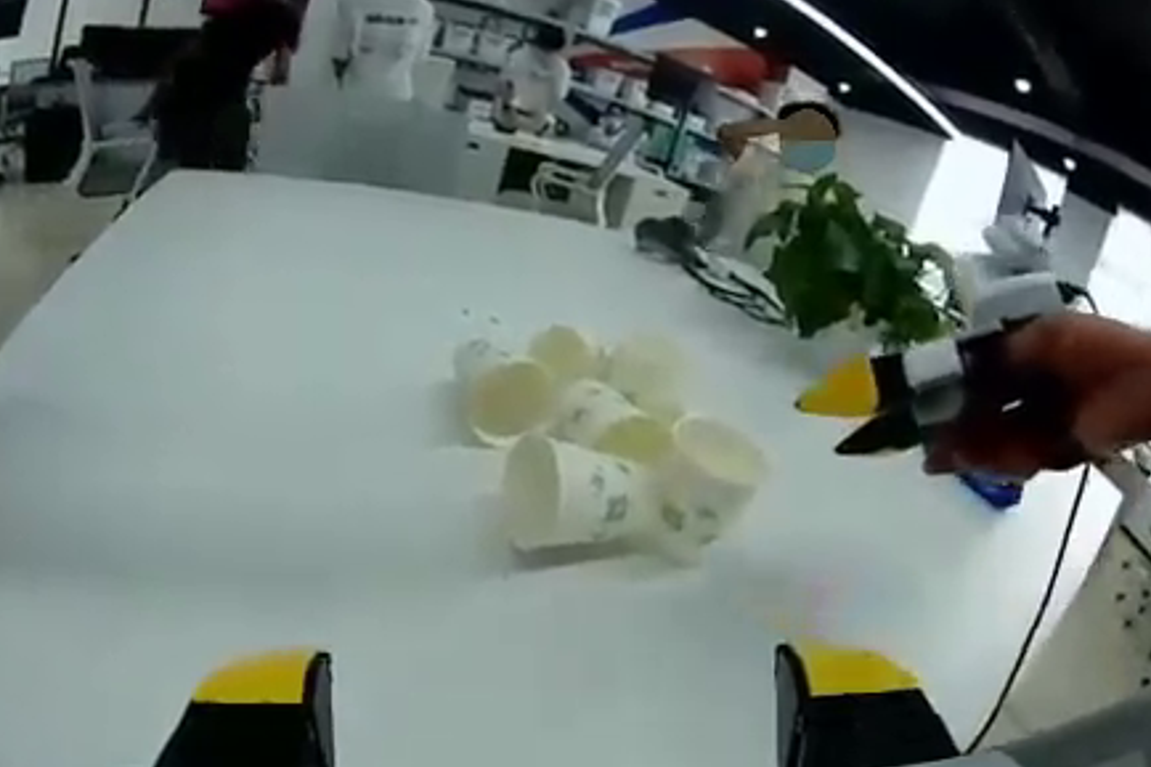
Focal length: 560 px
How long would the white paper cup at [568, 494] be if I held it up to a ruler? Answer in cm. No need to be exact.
10cm
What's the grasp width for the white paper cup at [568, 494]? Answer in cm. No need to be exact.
6cm
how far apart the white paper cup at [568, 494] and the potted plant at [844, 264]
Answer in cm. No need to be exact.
63cm
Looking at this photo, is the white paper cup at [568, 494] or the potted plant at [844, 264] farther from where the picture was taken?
the potted plant
